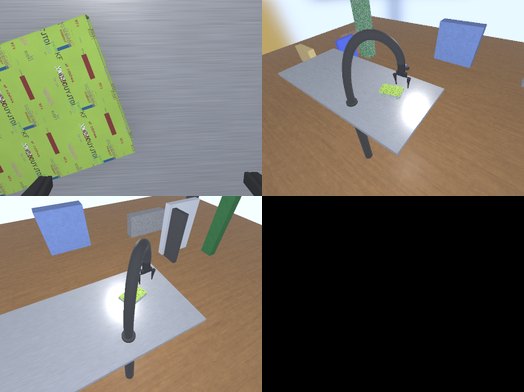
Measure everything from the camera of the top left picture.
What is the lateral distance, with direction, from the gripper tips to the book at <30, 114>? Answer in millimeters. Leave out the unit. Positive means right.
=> -93
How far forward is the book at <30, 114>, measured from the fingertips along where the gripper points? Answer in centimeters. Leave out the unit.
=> 8.1
